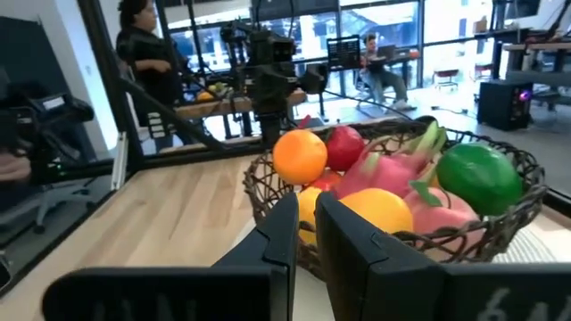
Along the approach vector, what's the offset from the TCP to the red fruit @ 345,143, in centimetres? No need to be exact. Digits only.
30
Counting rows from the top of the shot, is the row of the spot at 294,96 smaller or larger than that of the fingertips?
smaller
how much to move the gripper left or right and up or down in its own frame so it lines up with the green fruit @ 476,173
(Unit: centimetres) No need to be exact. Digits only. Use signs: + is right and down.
18, 5
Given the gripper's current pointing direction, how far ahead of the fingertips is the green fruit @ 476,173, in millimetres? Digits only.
165
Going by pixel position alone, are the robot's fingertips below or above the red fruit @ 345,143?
below
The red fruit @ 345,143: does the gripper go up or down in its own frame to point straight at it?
down
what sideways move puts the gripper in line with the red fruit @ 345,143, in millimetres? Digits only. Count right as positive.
75
